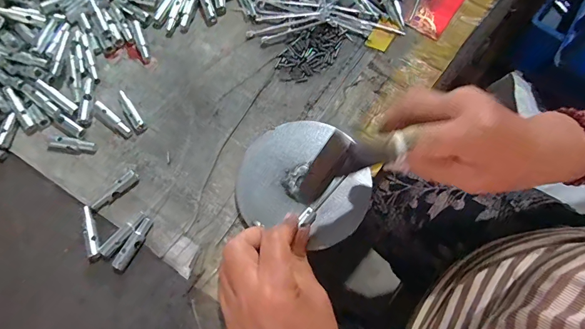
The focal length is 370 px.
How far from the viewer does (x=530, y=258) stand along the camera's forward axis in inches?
14.52

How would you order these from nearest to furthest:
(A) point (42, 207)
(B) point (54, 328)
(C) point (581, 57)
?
(B) point (54, 328)
(A) point (42, 207)
(C) point (581, 57)

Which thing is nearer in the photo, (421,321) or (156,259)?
(156,259)

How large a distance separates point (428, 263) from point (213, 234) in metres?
0.280

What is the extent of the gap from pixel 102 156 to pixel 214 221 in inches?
5.56

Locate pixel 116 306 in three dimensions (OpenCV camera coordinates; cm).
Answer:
(-15.9, 12.9, 33.5)

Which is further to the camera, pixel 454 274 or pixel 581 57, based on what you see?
pixel 581 57

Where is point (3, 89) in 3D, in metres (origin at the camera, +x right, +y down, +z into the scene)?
(-0.301, -0.078, 0.395)

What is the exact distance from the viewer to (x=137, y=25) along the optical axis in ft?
1.402

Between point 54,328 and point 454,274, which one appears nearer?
point 54,328

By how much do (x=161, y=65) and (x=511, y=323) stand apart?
41.6 cm

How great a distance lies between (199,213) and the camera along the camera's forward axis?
35.5cm

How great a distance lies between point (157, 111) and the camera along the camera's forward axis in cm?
39.6

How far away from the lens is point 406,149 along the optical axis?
0.241 m

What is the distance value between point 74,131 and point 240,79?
0.180m

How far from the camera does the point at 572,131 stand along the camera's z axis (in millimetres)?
278

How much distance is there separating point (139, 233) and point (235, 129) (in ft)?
0.449

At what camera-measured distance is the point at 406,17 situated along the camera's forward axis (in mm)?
413

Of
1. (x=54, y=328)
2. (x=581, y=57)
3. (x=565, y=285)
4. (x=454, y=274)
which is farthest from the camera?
(x=581, y=57)

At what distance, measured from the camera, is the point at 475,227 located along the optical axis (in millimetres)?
427

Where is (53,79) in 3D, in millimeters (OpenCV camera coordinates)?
(-261, -92, 413)

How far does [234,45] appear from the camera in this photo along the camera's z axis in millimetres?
419

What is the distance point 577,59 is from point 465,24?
44.6 cm
